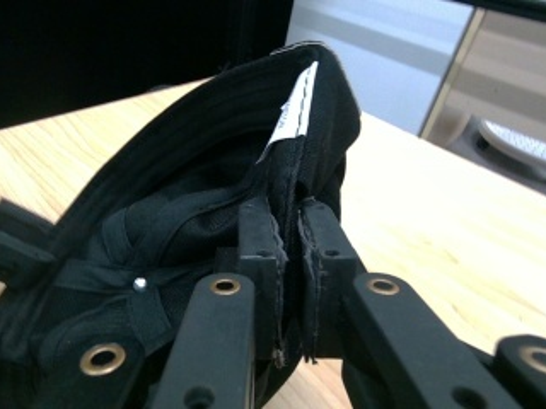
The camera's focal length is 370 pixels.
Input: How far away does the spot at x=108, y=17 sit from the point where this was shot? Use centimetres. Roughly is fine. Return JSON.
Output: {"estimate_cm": 98}
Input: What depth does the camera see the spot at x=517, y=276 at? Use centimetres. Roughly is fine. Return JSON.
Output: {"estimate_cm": 32}
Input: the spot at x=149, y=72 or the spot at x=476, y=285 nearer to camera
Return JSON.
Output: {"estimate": "spot at x=476, y=285"}
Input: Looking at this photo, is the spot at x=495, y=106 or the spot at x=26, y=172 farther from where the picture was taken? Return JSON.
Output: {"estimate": "spot at x=495, y=106"}
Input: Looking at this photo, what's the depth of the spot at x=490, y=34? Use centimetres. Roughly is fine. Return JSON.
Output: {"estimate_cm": 115}
